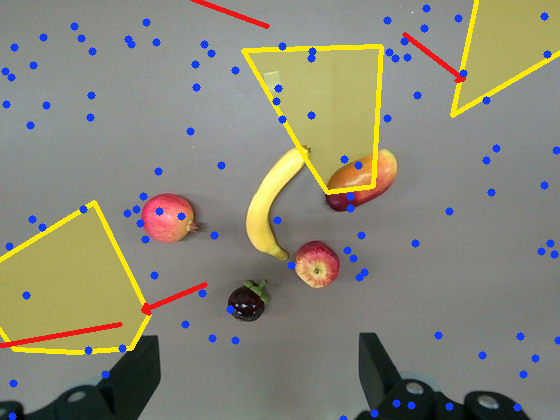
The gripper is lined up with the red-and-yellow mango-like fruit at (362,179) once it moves 126 millimeters to the right and 82 millimeters up.
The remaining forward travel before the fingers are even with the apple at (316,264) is 350 millimeters.
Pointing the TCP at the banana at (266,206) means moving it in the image up.
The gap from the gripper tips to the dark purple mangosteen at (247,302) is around 395 millimeters.
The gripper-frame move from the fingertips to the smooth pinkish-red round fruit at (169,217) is 159 millimeters to the left, 27 millimeters up and 344 millimeters forward.
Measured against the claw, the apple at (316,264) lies right.
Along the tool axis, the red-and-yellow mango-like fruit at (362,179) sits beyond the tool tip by 337 millimeters.
